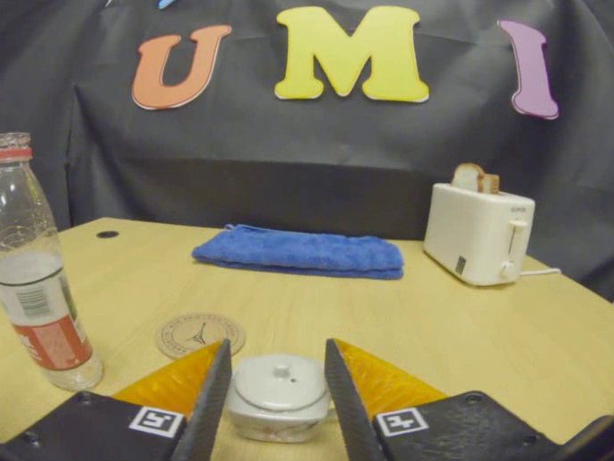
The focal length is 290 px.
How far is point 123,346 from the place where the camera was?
0.716 ft

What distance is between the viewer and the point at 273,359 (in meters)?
0.157

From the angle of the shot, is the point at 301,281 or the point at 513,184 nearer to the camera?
the point at 301,281

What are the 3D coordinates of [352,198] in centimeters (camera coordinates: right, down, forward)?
(10.5, -8.2, 64.8)

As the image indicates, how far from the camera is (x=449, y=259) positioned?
482mm

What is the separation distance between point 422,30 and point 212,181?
701 millimetres

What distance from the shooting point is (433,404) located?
72 mm

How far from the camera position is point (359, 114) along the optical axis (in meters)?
0.599

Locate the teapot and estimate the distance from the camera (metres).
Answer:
[280, 397], 0.127 metres

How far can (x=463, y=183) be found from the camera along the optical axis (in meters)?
0.502

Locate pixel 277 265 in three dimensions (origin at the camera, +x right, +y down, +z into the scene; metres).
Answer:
(-0.048, 0.067, 0.472)

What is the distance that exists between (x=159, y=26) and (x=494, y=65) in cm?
102.6

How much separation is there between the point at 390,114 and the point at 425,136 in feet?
0.319

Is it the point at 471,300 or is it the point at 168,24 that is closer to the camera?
the point at 471,300

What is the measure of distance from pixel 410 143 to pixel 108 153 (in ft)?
2.834

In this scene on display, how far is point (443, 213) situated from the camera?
523mm

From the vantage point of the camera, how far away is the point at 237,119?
0.648m

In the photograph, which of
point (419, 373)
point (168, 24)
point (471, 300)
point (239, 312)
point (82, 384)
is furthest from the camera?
point (168, 24)
